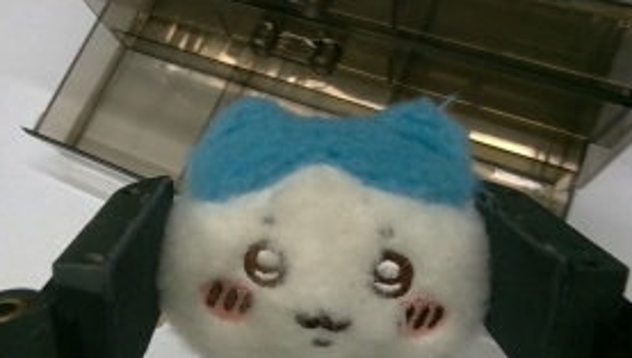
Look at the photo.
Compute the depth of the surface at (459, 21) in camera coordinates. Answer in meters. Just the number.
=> 0.149
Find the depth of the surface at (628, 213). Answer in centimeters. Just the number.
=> 20.3
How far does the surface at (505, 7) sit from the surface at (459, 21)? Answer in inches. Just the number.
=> 0.6
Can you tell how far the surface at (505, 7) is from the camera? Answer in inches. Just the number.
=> 5.4
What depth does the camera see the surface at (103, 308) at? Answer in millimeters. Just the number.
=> 60
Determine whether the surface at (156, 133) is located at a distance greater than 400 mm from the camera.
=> nope
